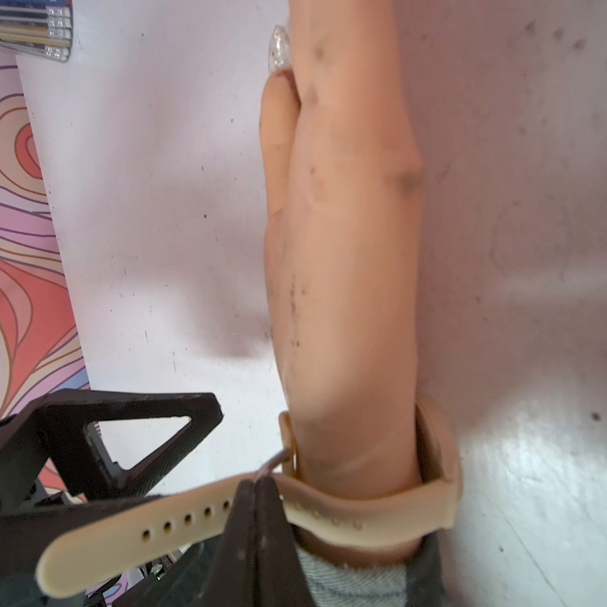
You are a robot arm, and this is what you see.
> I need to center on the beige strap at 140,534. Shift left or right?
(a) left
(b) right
a
